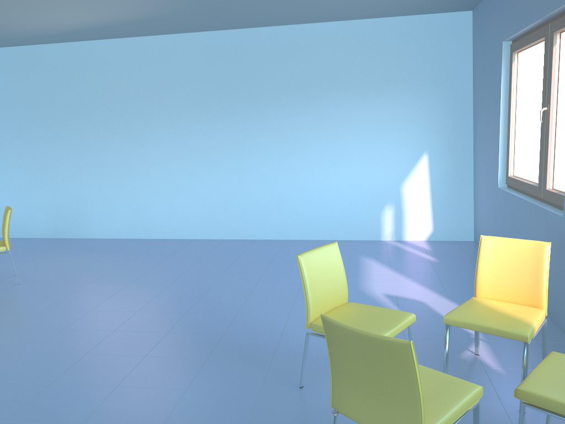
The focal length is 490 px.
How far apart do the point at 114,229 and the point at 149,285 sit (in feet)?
7.52

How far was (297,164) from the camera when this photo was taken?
5.72 meters

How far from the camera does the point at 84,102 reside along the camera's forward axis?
20.2 ft

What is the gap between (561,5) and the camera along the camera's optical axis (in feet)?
9.76

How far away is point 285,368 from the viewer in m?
2.73

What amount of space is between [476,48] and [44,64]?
17.0 feet

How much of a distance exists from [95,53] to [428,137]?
4164 mm

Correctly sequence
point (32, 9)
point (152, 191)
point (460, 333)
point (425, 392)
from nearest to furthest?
1. point (425, 392)
2. point (460, 333)
3. point (32, 9)
4. point (152, 191)

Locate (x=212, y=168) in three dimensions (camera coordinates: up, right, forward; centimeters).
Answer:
(53, -85, 594)

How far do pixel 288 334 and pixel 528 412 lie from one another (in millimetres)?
1444

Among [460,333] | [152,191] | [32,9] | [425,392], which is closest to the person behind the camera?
[425,392]

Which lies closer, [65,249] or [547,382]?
[547,382]

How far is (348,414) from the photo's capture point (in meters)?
1.66

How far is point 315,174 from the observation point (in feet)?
18.7

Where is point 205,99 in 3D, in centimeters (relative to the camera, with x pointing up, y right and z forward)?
(135, -92, 587)

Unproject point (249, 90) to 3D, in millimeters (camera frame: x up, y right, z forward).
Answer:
(1432, -395, 5785)

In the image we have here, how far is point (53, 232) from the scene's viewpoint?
21.6 ft

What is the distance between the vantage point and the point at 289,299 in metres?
3.83

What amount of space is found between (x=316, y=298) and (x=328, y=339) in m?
0.80

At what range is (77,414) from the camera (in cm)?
237

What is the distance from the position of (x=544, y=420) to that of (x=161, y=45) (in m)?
5.46

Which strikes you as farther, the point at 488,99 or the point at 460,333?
the point at 488,99

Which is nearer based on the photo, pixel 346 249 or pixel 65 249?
pixel 346 249
